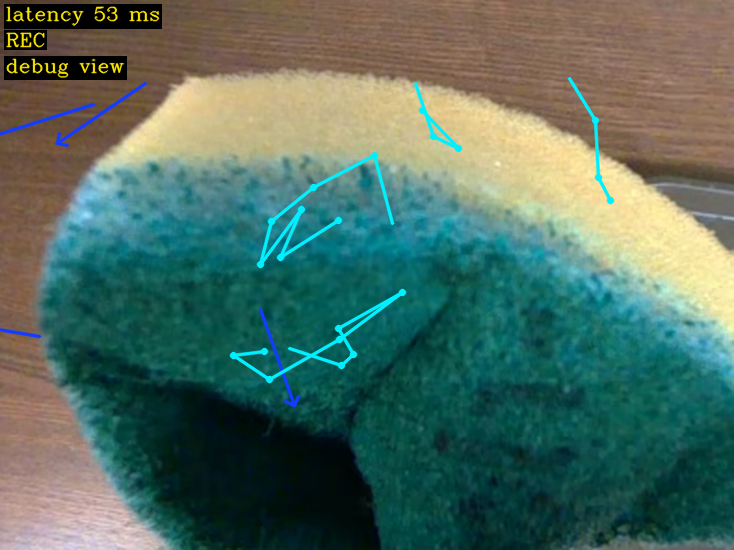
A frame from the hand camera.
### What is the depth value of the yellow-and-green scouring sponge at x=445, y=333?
59 mm

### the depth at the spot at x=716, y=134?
329 mm

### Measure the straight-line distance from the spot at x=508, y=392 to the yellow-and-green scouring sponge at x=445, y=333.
9 mm

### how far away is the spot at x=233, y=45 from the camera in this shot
383 mm

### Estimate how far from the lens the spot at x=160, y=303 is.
57 mm

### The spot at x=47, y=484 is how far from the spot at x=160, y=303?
372 mm

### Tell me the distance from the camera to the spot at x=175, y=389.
66 mm

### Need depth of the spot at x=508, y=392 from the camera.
59 mm

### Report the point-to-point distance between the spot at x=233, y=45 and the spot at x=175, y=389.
356 mm

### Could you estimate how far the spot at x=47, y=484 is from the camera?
366 mm

